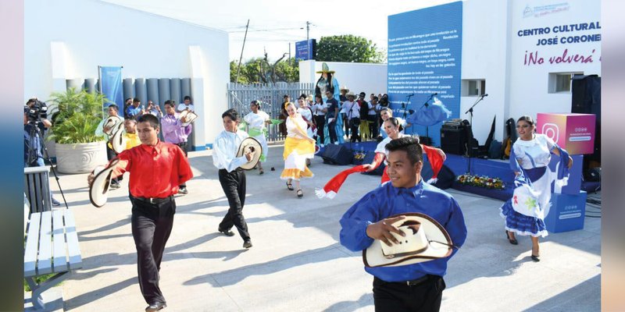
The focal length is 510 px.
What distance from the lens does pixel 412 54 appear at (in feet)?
58.4

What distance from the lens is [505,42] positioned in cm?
1423

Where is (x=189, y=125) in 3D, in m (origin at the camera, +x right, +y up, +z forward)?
(-2.82, 0.69, 11.78)

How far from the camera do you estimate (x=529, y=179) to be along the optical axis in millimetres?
6613

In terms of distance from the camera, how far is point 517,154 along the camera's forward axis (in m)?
6.54

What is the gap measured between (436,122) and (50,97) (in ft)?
33.9

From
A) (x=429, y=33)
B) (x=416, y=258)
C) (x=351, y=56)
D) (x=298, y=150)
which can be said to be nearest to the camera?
(x=416, y=258)

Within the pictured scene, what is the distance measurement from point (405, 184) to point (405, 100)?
15.5 metres

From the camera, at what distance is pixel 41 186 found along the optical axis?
7438 mm

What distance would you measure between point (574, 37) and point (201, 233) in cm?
1014

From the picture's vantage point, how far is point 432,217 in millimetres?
3080

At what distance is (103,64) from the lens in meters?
15.2

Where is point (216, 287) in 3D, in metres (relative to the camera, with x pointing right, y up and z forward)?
(-1.04, -1.43, 5.58)

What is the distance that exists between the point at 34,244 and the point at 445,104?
1331cm

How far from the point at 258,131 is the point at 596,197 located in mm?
7287

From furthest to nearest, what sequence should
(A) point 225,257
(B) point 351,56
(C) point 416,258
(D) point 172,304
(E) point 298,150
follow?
(B) point 351,56, (E) point 298,150, (A) point 225,257, (D) point 172,304, (C) point 416,258

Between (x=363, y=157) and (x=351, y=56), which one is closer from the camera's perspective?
(x=363, y=157)

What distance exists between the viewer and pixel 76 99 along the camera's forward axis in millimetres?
13453

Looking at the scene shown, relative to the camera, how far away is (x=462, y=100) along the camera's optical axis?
1564 cm

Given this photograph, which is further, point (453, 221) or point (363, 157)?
point (363, 157)

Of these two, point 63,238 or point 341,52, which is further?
point 341,52

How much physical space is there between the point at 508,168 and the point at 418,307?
9.68m

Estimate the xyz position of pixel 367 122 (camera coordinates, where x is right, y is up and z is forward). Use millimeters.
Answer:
(1996, 1203, 18609)
